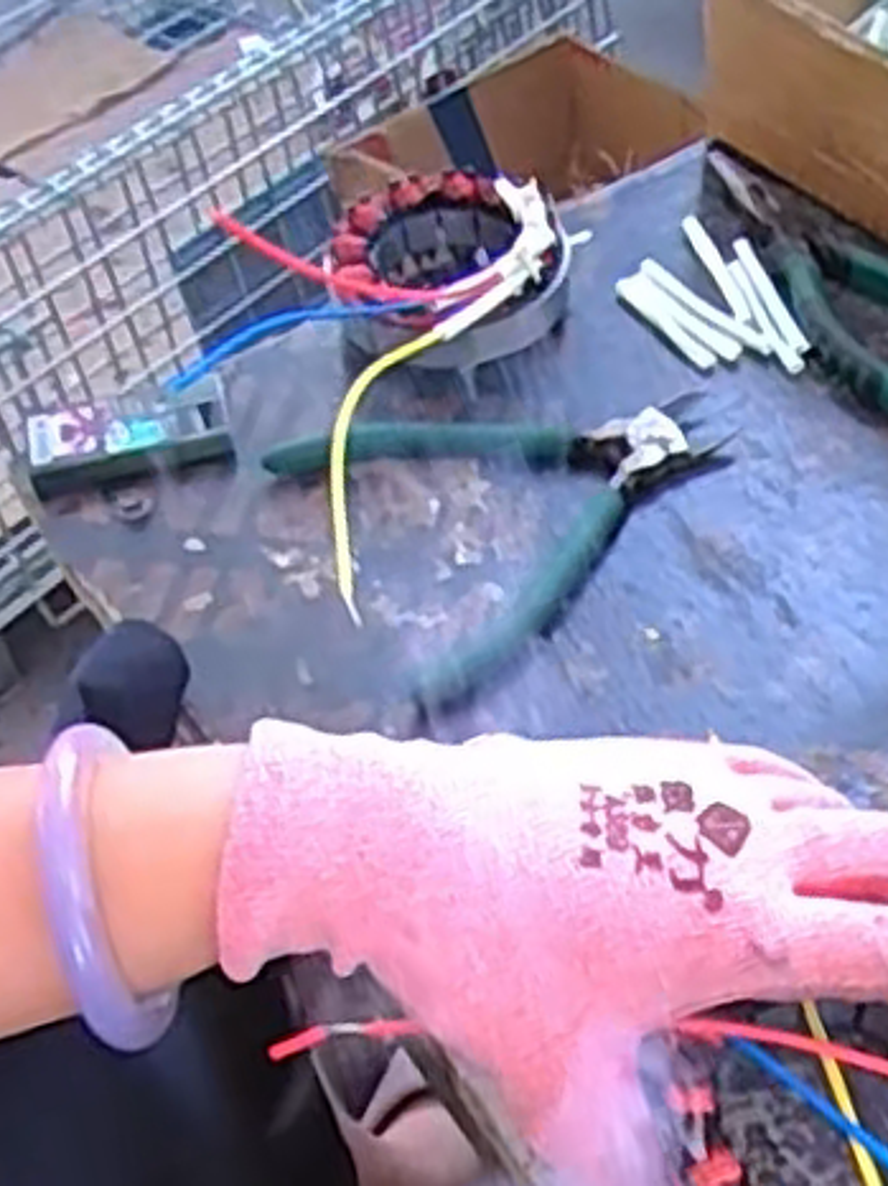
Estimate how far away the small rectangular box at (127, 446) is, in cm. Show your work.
Edge pixels: (20, 460), (226, 416)
Real size parallel to the image plane ≈ 7.3 cm
Size in the image = sqrt((226 - 20)^2 + (460 - 416)^2) = 211 px
Focal length ≈ 1510 px
Depth = focal length * real size / size in the image = 1510 * 7.3 / 211 = 52.2 cm
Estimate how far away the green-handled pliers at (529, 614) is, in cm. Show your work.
Edge pixels: (264, 466), (728, 442)
Real size parallel to the image plane ≈ 15.5 cm
Size in the image = sqrt((728 - 264)^2 + (466 - 442)^2) = 465 px
Depth = focal length * real size / size in the image = 1510 * 15.5 / 465 = 50.3 cm
